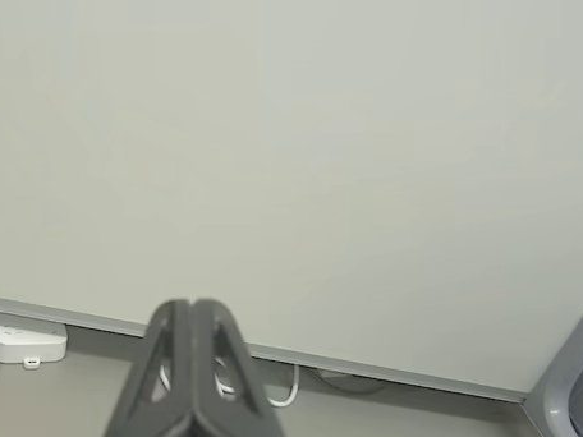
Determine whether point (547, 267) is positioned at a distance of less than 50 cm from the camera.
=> No.
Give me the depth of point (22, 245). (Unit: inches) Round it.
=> Estimated at 27 in.
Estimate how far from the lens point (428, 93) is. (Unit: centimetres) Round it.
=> The depth is 68 cm.
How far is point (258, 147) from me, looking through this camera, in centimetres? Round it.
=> 68 cm.
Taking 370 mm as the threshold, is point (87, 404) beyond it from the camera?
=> Yes.
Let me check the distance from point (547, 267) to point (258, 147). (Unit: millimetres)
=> Close to 396 mm.
